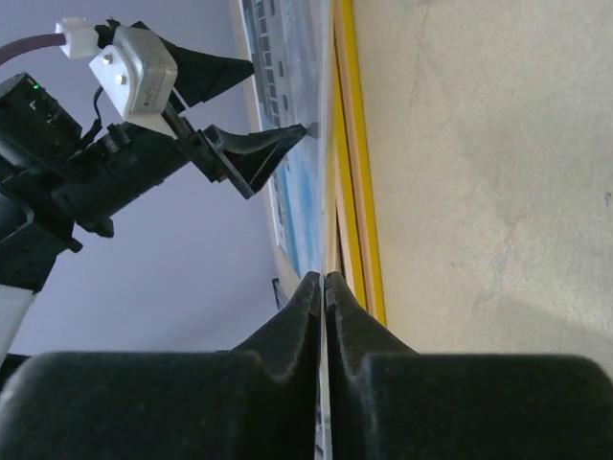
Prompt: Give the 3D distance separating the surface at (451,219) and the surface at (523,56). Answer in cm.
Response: 8.2

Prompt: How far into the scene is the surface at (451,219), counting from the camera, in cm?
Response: 19.6

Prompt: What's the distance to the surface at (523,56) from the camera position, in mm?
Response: 134

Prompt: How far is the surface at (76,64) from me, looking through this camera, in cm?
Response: 72.9

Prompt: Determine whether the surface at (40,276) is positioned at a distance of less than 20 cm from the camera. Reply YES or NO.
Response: NO

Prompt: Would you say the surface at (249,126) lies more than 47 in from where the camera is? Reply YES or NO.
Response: NO

